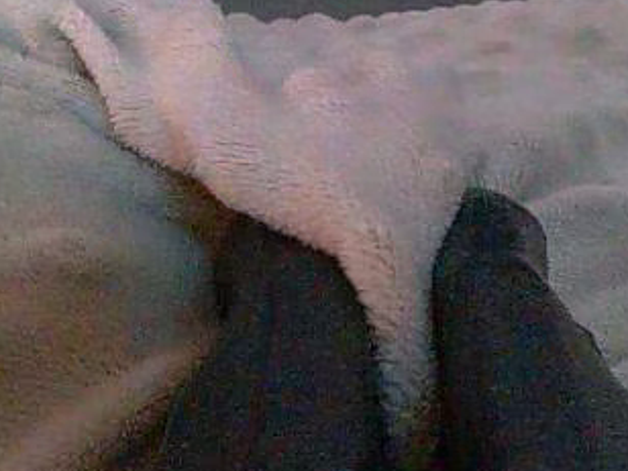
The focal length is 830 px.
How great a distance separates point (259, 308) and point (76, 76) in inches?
2.27

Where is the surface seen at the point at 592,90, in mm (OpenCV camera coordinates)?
(52, -27, 154)

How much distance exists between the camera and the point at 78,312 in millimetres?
81

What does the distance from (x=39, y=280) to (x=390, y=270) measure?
0.03 m

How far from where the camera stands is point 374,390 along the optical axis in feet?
0.22

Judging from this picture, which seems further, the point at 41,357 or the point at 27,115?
the point at 27,115

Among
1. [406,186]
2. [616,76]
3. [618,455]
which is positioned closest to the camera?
[618,455]

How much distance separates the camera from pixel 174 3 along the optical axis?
128mm

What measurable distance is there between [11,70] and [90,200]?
3.4cm

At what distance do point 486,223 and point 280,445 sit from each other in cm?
3.5

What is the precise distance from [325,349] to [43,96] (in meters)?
0.06

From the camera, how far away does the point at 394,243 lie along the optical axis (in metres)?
0.07

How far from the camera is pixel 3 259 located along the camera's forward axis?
0.262 ft

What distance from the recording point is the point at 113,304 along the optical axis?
0.08 metres

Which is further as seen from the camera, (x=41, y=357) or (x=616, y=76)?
(x=616, y=76)

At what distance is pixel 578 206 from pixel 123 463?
0.08 m

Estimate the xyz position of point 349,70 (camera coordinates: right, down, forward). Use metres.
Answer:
(0.005, -0.022, 0.107)

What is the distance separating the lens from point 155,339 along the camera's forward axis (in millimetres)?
84

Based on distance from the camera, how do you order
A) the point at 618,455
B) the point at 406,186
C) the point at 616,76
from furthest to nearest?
the point at 616,76 → the point at 406,186 → the point at 618,455

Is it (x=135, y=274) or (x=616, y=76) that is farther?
(x=616, y=76)

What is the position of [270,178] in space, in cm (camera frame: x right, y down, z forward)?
(-0.4, -0.5, 7.9)

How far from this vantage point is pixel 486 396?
64 mm

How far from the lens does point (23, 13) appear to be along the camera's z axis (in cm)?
12.3
